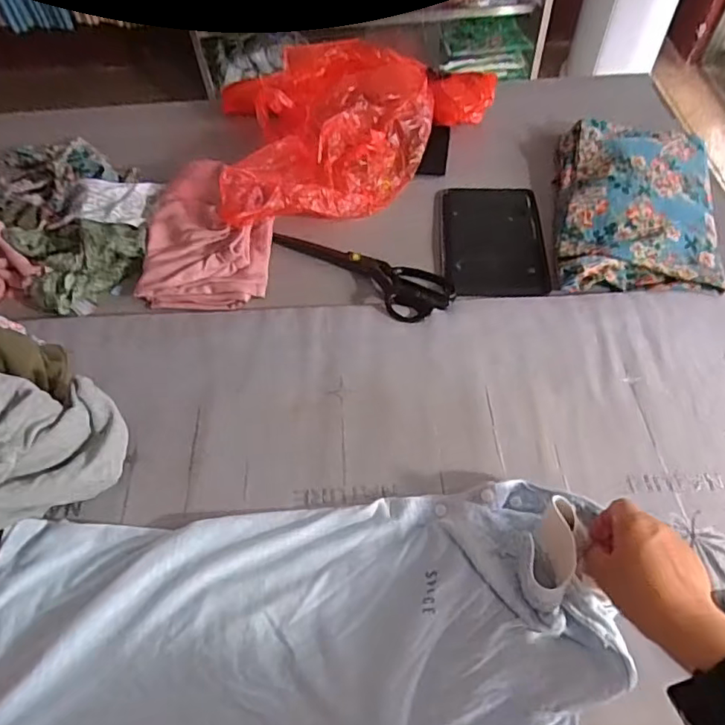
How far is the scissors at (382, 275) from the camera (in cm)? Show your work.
Edges: (274, 244), (455, 292)
Physical size parallel to the image plane ≈ 26.2 cm
Size in pixels = √((455 - 274)² + (292 - 244)²) = 187 px
Focal length ≈ 550 px
Distance from the camera = focal length × physical size / size in pixels = 550 × 26.2 / 187 = 77.1 cm
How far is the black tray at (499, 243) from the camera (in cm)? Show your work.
Edges: (433, 244), (544, 244)
Physical size parallel to the image plane ≈ 16.4 cm
Size in pixels = 544 - 433 = 111 px
Distance from the camera = focal length × physical size / size in pixels = 550 × 16.4 / 111 = 81.3 cm
